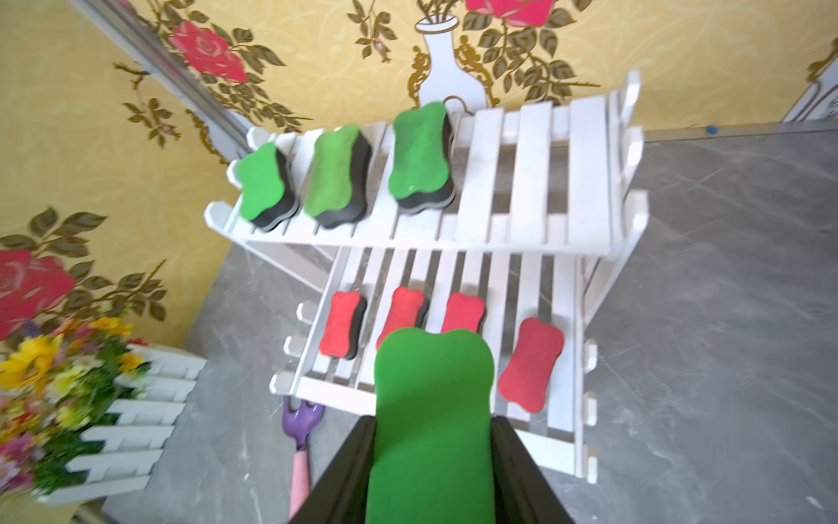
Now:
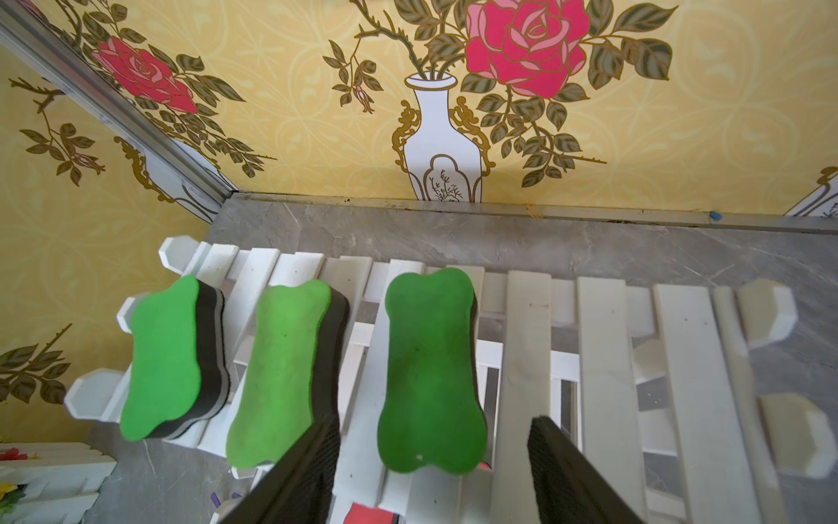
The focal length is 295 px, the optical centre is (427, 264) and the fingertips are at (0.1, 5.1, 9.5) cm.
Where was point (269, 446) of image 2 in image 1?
[328, 201]
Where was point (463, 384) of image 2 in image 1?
[437, 152]
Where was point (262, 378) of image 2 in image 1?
[321, 174]
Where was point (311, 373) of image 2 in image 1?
[349, 166]
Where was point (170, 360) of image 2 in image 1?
[263, 183]
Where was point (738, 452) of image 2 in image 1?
[602, 173]
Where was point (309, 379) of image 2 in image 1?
[348, 169]
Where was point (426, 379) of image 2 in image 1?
[415, 154]
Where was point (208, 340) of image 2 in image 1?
[285, 175]
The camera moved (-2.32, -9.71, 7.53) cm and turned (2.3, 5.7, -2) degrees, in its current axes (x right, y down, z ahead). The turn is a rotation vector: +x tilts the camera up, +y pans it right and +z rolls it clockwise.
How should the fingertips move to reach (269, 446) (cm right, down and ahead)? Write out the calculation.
Same point in image 1: (328, 201)
Lens distortion: small
Without the rotation = (328, 201) rotated by (-2.3, -5.7, 2) degrees = (297, 207)
Disparity in y = 207 - 446 = -239 px
Pixels from centre = 207 - 264 = -57 px
Depth = (focal length * move down - pixels from centre * move ahead) / disparity = (295 * (-9.71) - (-57) * 7.53) / (-239) = (-2864.45 - (-429.21)) / (-239) = -2435.24 / (-239) = 10.2 cm
Right of the camera ~ -5.5 cm
Down from the camera ~ 5.9 cm
Offset = (right, down, depth) - fingertips = (-5.5, 5.9, 10.2) - (0.1, 5.1, 9.5) = (-5.6, 0.8, 0.7) cm
Is that point where the fingertips would close? no
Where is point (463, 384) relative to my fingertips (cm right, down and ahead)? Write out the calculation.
Same point in image 1: (437, 152)
Lens distortion: small, but non-square pixels can throw off triangulation
Estimated depth ~ 10.8 cm
Right of the camera ~ 1.3 cm
Down from the camera ~ 4.1 cm
Offset = (right, down, depth) - fingertips = (1.3, 4.1, 10.8) - (0.1, 5.1, 9.5) = (1.2, -1.0, 1.3) cm
Is that point where the fingertips would close? no
